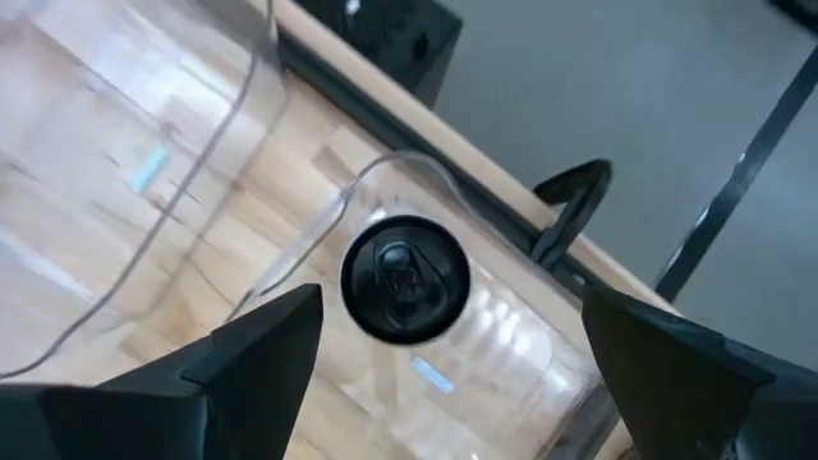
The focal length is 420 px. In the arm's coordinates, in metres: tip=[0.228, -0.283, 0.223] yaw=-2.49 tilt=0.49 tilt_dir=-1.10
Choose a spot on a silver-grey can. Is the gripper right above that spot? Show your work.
Silver-grey can: pixel (405, 277)
Going straight down, the gripper lands at: (427, 296)
Offset right in the image ≈ -0.009 m
Offset up in the image ≈ 0.008 m
Image right, in the arm's axes = (cos(yaw), sin(yaw)) = (cos(-2.49), sin(-2.49)) = (-0.795, -0.606)
Image up, in the arm's axes = (-sin(yaw), cos(yaw)) = (0.606, -0.795)
Move = offset right * image right + offset up * image up = -0.009 * (-0.795, -0.606) + 0.008 * (0.606, -0.795) = (0.012, -0.001) m
Goal = tip + move = (0.228, -0.283) + (0.012, -0.001) = (0.240, -0.284) m
Distance to move = sqrt(0.012^2 + (-0.001)^2) = 0.012 m
Lined up (within 0.02 m)? 0.012 < 0.02, so yes
